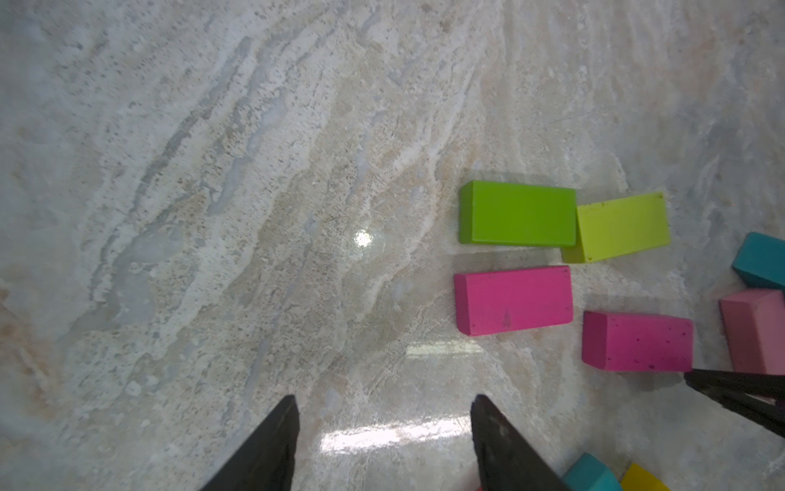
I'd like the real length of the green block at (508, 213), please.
62 millimeters
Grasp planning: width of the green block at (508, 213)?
29 millimeters
